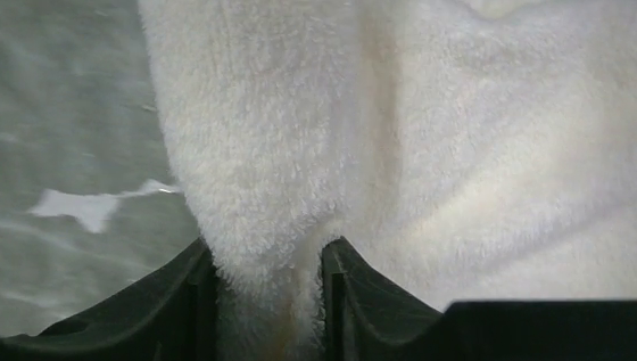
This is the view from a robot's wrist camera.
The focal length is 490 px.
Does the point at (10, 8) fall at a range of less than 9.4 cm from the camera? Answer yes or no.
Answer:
no
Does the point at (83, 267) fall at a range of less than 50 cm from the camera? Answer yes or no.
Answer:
yes
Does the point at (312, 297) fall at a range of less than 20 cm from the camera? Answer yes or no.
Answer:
yes
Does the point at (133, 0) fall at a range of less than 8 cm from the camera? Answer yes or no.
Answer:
no
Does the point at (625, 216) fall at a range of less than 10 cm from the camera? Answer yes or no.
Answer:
no
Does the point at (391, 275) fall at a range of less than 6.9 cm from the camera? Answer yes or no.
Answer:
no
